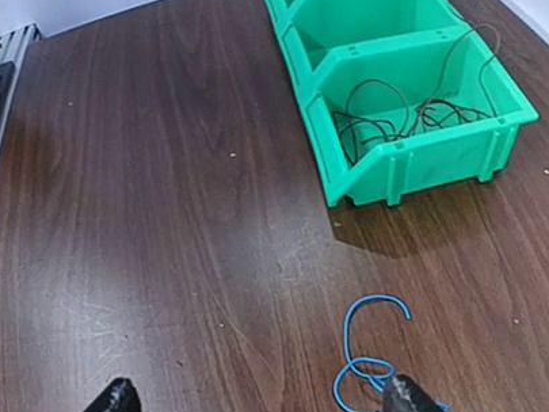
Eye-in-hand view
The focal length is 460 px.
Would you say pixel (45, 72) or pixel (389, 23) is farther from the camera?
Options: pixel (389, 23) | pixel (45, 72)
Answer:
pixel (45, 72)
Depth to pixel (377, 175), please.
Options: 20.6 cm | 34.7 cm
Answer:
34.7 cm
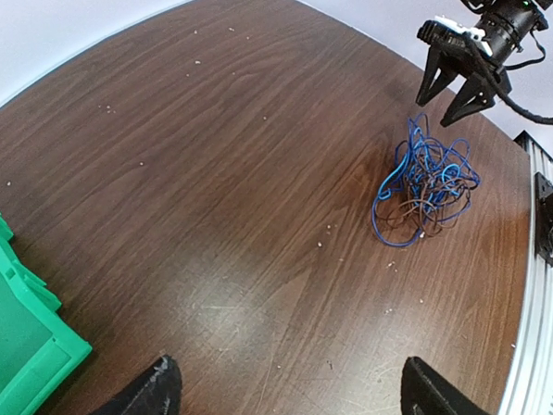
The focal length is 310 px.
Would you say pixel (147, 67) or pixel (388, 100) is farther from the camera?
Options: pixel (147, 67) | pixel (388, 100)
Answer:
pixel (388, 100)
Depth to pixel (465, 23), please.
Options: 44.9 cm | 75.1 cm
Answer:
44.9 cm
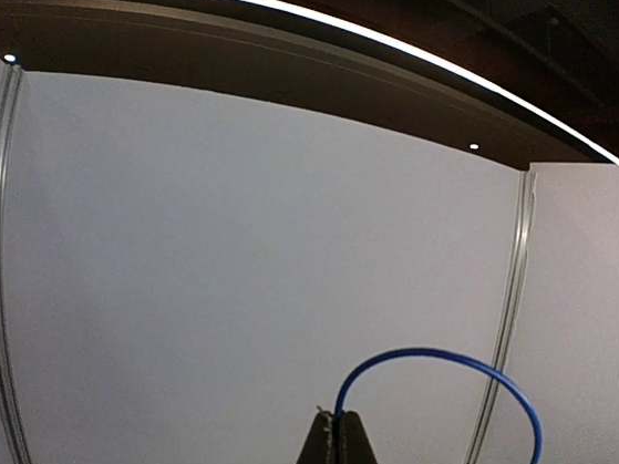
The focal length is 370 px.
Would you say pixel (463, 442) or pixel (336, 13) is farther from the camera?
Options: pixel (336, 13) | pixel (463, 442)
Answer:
pixel (336, 13)
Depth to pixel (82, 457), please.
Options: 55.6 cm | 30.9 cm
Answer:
55.6 cm
